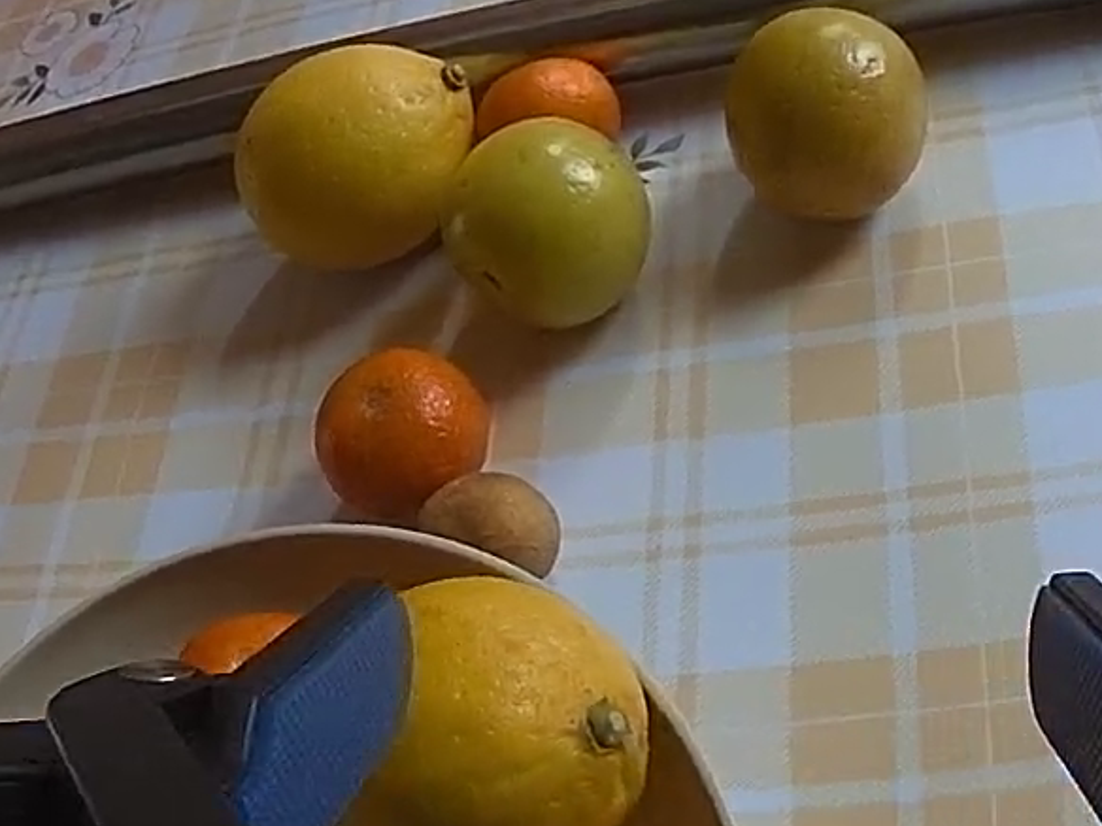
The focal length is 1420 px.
* **small mandarin visible:** Yes
* **the yellow-green citrus near (825, 110) - width (cm):** 4.5
* **the greenish citrus near (546, 219) grasp width (cm):** 4.7
* **pixel of the loose mandarin:** (404, 430)
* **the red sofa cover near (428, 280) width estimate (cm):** Red sofa cover not found
